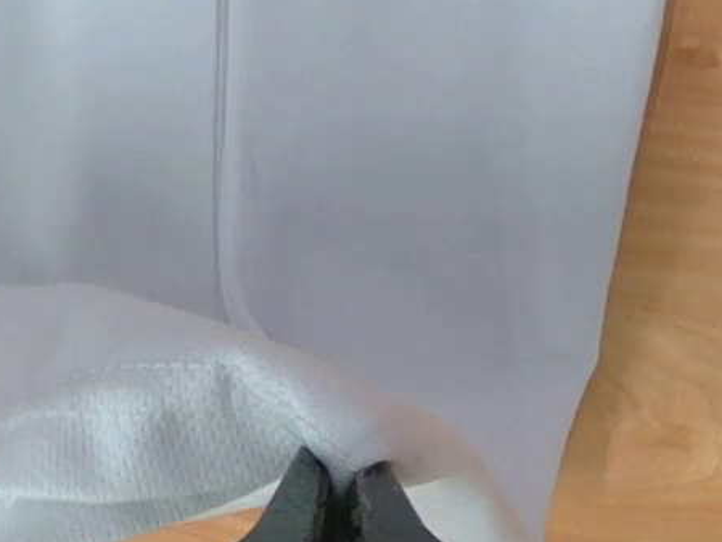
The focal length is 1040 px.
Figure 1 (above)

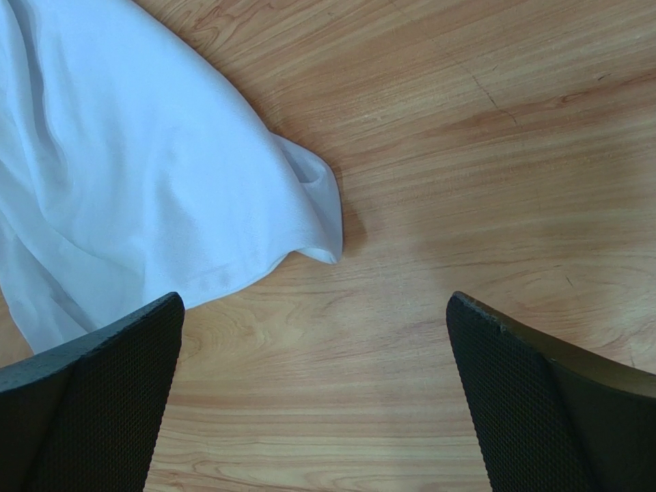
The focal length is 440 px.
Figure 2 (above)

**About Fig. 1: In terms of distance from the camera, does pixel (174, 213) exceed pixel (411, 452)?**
yes

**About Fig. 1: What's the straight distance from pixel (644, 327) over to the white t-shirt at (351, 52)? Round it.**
roughly 10 cm

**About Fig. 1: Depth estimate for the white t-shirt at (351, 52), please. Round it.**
Looks like 25 cm.

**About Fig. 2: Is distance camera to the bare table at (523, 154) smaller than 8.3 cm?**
no

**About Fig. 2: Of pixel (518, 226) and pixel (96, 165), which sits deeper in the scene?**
That's pixel (96, 165).

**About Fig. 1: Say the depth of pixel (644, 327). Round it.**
25 cm or so.

